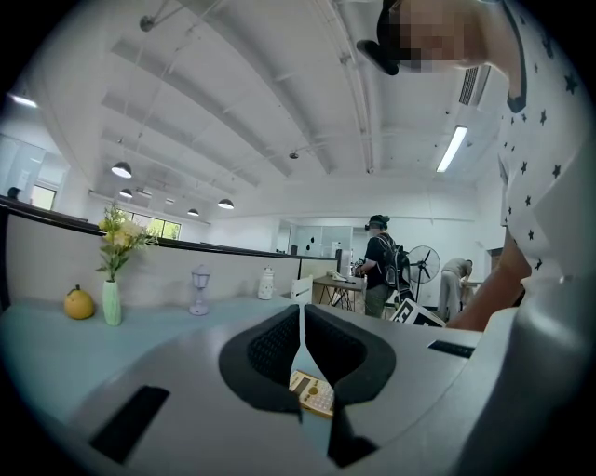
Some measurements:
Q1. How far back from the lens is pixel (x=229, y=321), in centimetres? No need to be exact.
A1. The camera is 44 centimetres from pixel (x=229, y=321).

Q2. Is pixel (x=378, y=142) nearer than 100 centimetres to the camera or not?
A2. No.

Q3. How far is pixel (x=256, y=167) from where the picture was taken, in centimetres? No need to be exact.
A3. Estimated at 409 centimetres.

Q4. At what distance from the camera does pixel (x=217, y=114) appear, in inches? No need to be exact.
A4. It's 82 inches away.

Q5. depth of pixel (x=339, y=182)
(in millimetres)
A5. I'd estimate 3808 millimetres.

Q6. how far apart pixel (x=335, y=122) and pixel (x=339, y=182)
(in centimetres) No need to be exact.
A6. It comes to 174 centimetres.

